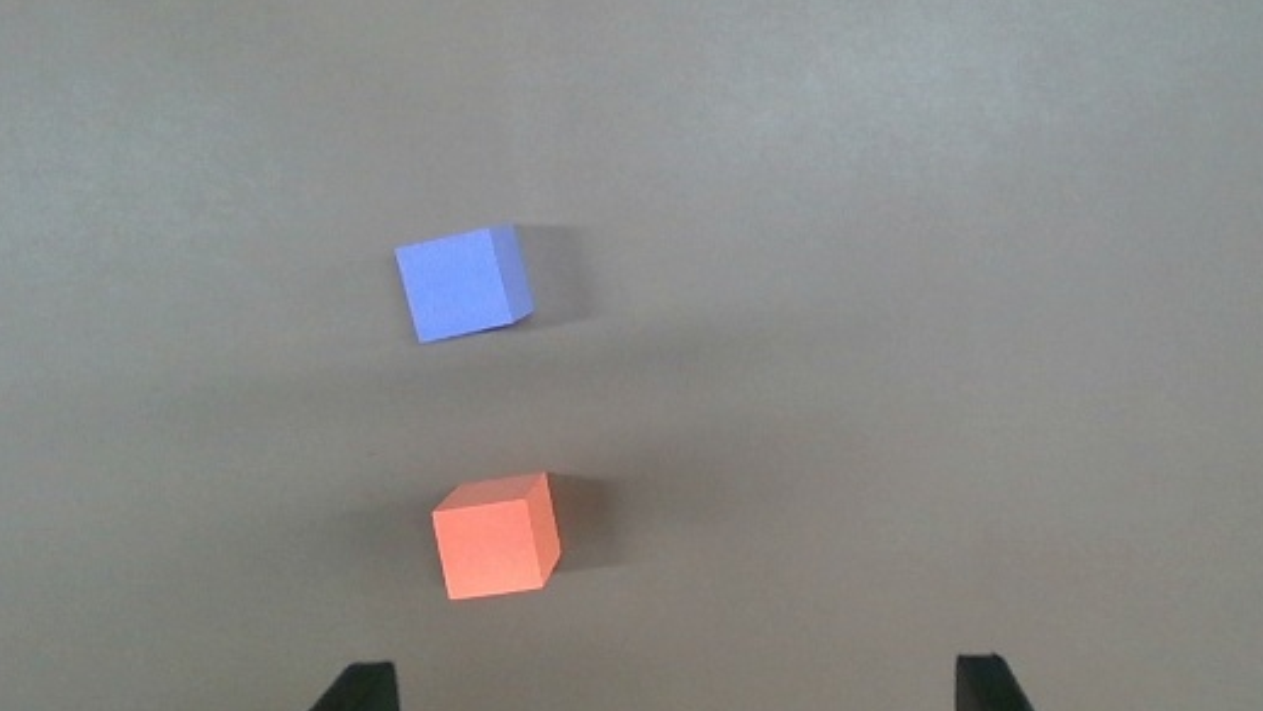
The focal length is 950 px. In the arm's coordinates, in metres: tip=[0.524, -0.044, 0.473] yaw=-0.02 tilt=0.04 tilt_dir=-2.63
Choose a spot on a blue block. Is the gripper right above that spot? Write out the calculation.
Blue block: pixel (468, 283)
Where the gripper would land: (743, 321)
Offset right in the image ≈ -0.165 m
Offset up in the image ≈ 0.034 m
Image right, in the arm's axes = (cos(yaw), sin(yaw)) = (cos(-0.02), sin(-0.02)) = (1.000, -0.020)
Image up, in the arm's axes = (-sin(yaw), cos(yaw)) = (0.020, 1.000)
Move = offset right · image right + offset up · image up = -0.165 · (1.000, -0.020) + 0.034 · (0.020, 1.000) = (-0.164, 0.037) m
New position = tip + move = (0.524, -0.044) + (-0.164, 0.037) = (0.360, -0.007) m
Length of the move = √((-0.164)² + 0.037²) = 0.168 m
Lined up (within 0.02 m)? 0.168 ≥ 0.02, so no
